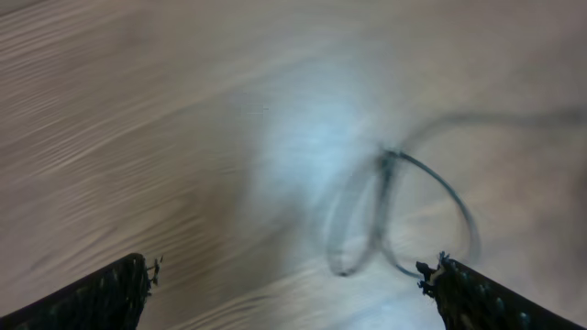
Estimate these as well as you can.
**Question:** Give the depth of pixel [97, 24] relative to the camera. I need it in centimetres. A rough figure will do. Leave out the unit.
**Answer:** 32

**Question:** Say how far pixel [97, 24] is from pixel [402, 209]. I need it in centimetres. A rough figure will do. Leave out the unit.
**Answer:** 40

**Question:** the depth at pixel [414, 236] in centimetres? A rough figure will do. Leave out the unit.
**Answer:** 34

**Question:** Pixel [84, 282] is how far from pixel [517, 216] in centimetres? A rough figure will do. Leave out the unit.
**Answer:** 42

